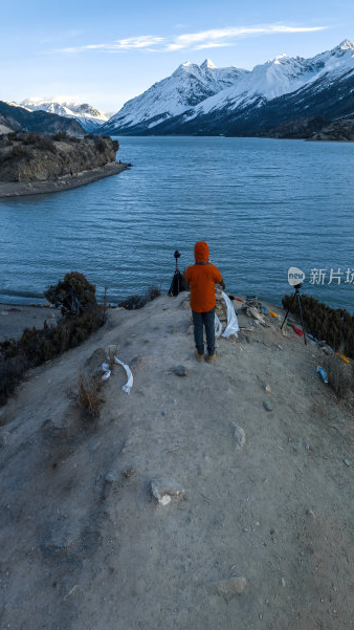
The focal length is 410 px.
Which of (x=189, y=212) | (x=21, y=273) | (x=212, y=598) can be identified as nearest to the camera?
(x=212, y=598)

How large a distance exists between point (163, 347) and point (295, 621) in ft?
17.3

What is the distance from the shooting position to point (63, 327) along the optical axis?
11.9m

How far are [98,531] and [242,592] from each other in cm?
177

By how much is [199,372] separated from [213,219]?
27326 millimetres

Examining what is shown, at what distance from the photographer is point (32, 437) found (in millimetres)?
7167

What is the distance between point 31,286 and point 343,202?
3006 cm

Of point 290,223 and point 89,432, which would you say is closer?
point 89,432

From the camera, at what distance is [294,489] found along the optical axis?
593cm

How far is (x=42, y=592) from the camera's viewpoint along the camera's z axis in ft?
16.1

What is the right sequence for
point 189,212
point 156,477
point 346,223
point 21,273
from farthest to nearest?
point 189,212, point 346,223, point 21,273, point 156,477

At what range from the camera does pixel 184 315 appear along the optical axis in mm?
10652

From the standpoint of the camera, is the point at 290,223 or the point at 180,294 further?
the point at 290,223

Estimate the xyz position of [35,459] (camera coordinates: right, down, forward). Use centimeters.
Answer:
(-217, 219, 672)

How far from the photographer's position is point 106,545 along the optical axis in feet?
16.9

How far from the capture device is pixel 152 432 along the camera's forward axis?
658cm

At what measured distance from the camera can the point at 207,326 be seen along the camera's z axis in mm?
7924

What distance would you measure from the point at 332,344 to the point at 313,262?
12.5 m

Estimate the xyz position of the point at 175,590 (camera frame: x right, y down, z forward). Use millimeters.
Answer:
(-6, 2891, 4692)

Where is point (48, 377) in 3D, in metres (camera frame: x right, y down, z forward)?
(-2.91, 1.39, 9.76)

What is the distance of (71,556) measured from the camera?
5134mm

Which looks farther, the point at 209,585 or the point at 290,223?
the point at 290,223

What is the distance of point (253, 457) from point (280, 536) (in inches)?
46.9
